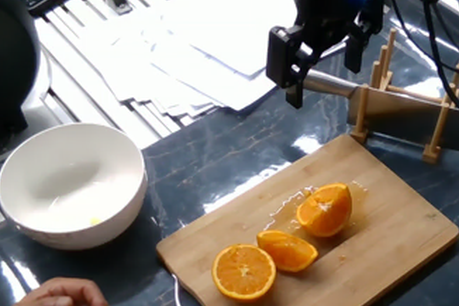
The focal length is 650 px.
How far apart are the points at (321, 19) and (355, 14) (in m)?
0.051
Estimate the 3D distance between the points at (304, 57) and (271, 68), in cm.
3.7
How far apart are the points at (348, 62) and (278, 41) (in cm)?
14.0
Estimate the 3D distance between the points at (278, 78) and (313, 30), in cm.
6.0
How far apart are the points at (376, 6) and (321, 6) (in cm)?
9.9
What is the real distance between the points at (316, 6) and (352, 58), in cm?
13.3
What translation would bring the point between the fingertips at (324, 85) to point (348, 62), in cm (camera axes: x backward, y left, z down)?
-1.5, -2.9, -3.0
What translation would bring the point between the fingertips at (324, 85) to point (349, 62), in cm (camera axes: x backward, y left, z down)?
-1.3, -3.0, -2.9
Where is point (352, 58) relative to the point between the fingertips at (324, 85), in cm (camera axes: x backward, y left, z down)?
-0.5, -3.3, -3.2
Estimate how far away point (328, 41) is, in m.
0.674
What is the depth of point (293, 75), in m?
0.687
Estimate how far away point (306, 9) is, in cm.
64.1
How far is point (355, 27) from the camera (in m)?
0.694
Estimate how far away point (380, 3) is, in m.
0.706
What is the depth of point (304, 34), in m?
0.658
